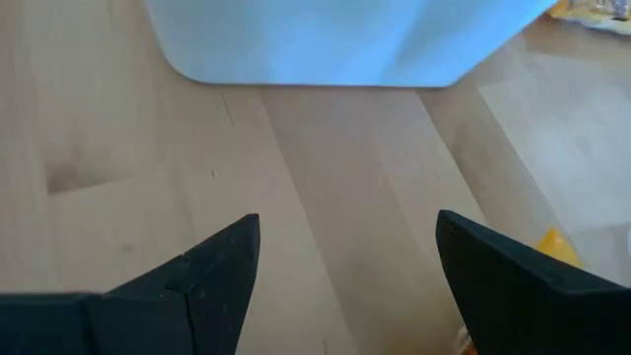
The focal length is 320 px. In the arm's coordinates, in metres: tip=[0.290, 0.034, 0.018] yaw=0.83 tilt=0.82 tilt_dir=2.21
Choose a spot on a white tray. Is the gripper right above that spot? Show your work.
White tray: at (346, 39)
Going straight down, the gripper lands at: (323, 252)
Error right in the image ~ 0.002 m
Error up in the image ~ 0.085 m
Image right, in the arm's axes = (cos(yaw), sin(yaw)) = (cos(0.83), sin(0.83)) = (0.675, 0.738)
Image up, in the arm's axes = (-sin(yaw), cos(yaw)) = (-0.738, 0.675)
Move = error right * image right + error up * image up = 0.002 * (0.675, 0.738) + 0.085 * (-0.738, 0.675) = (-0.061, 0.059) m
Target = tip + move = (0.290, 0.034) + (-0.061, 0.059) = (0.229, 0.093) m
Length of the move = sqrt((-0.061)**2 + 0.059**2) = 0.085 m
Lined up (within 0.02 m)? 0.085 >= 0.02, so no
